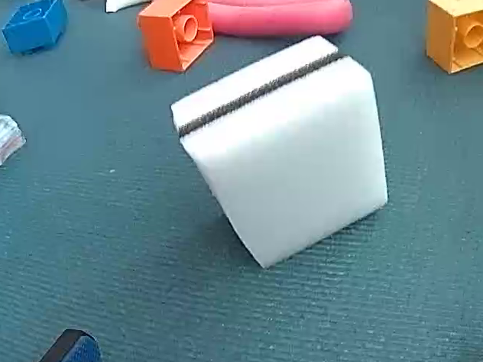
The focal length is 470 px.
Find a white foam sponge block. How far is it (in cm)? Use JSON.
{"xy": [282, 138], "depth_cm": 11.3}
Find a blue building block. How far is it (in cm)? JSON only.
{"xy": [35, 27], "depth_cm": 23.1}
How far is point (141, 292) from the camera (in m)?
0.139
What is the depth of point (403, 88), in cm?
19.9
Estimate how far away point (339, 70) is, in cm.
11.5
